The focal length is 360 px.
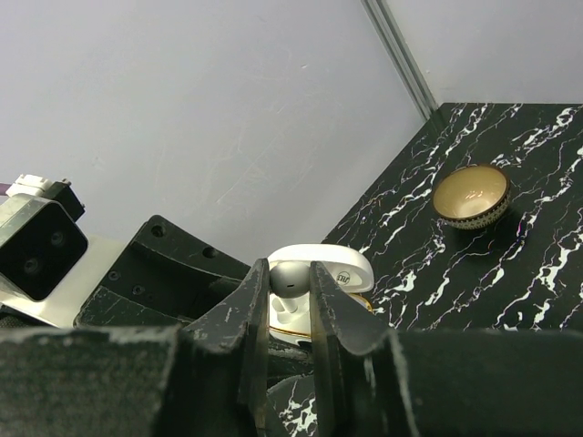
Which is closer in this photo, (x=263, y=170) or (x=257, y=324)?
(x=257, y=324)

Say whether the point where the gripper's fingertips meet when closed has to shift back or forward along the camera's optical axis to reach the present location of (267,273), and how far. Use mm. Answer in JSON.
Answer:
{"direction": "back", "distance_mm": 19}

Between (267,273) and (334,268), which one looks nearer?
(267,273)

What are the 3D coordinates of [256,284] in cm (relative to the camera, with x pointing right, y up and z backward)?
(-1.2, -2.0, -11.4)

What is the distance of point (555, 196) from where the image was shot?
20.00 inches

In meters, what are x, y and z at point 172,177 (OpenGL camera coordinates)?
(-0.216, 0.079, -0.630)

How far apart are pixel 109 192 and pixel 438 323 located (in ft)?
1.81

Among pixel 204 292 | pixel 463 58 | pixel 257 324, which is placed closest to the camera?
pixel 257 324

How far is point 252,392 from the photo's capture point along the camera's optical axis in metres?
0.07

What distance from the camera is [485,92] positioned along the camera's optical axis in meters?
0.71

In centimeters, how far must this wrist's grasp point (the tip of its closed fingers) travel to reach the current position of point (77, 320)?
11.1

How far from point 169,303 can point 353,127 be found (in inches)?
25.71

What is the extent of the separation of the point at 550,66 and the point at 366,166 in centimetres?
37.1

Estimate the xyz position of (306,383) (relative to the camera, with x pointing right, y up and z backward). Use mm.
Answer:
(18, -255, -561)

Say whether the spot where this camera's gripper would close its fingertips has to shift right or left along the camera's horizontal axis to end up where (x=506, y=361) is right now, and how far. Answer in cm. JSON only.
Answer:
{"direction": "right", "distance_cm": 2.1}

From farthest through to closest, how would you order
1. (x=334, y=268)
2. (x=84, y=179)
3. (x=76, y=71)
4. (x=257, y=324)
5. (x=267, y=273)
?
1. (x=84, y=179)
2. (x=76, y=71)
3. (x=334, y=268)
4. (x=267, y=273)
5. (x=257, y=324)

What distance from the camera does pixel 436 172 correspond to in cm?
68.4

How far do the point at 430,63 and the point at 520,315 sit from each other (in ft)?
1.80

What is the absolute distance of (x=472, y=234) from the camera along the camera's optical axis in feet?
1.81

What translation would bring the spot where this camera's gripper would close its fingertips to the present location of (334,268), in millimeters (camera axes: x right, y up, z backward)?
(18, 0, -1)

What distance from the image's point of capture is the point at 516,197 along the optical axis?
1.785ft

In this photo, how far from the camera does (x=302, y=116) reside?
70.9 cm

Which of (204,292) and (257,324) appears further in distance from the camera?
(204,292)

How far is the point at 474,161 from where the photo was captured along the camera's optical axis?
64.4 centimetres

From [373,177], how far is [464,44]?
30.6cm

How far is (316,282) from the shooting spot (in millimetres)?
116

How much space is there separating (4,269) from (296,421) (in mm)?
482
